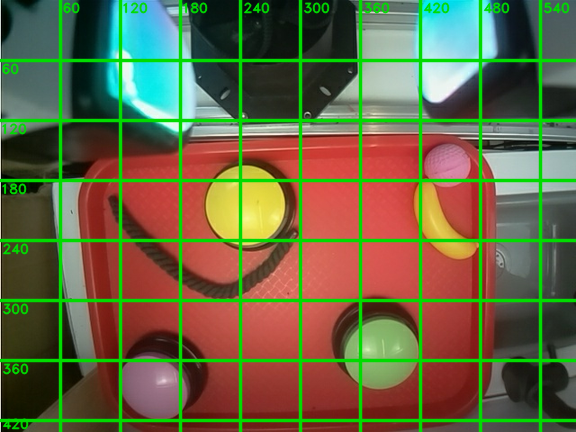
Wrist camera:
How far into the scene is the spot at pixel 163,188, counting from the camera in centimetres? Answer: 30.0 centimetres
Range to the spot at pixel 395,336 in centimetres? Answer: 27.2 centimetres
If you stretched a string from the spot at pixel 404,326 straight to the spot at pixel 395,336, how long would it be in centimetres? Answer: 1.5 centimetres
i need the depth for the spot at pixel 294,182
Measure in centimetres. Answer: 29.9 centimetres
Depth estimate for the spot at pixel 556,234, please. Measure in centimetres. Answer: 30.8 centimetres
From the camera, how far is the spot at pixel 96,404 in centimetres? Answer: 28.5 centimetres
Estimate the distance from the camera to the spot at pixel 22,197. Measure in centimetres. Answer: 27.6 centimetres
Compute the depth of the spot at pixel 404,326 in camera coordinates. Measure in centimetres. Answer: 27.7 centimetres
